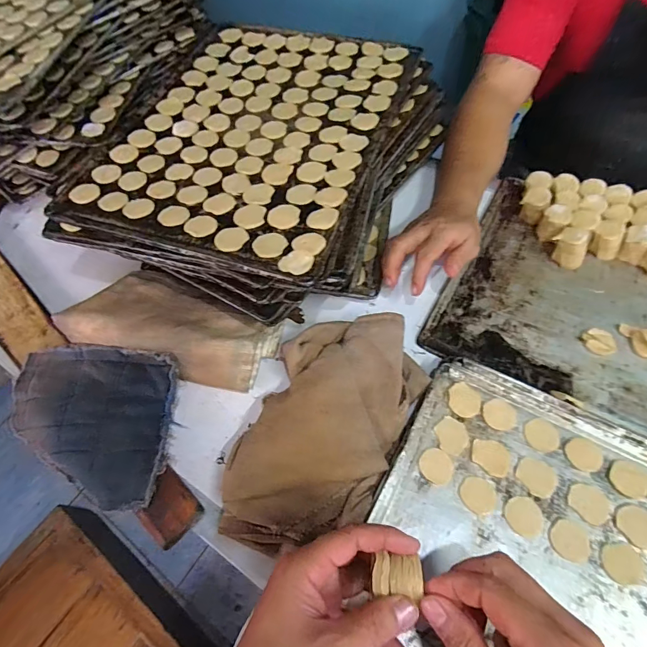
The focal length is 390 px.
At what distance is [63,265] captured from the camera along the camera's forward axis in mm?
561

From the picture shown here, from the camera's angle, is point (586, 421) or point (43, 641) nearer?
point (586, 421)

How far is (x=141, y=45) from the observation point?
61.3cm

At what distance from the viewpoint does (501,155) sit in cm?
58.2

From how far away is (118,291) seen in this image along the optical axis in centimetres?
44.9

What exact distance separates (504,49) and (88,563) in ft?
4.19

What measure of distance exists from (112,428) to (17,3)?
648mm

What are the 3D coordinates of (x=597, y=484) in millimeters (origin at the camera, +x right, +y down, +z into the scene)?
(245, 145, 361)

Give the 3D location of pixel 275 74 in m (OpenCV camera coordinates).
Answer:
(-0.071, -0.361, 0.565)

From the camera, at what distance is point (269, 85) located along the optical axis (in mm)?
553

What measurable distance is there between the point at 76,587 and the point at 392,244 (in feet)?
3.29

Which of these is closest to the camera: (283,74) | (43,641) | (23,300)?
(23,300)

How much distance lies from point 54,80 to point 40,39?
52 mm

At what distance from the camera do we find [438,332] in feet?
1.55

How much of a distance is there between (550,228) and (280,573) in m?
0.50

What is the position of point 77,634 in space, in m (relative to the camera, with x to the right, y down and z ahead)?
(-0.521, 0.658, 0.795)

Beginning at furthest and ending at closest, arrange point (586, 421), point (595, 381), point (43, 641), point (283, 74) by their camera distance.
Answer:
1. point (43, 641)
2. point (283, 74)
3. point (595, 381)
4. point (586, 421)

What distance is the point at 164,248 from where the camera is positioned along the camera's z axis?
0.39 meters

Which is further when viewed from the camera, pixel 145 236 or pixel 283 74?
pixel 283 74

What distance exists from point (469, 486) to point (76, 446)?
38.6 centimetres

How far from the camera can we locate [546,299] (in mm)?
494

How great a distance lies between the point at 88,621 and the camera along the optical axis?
0.81m

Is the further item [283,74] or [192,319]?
[283,74]
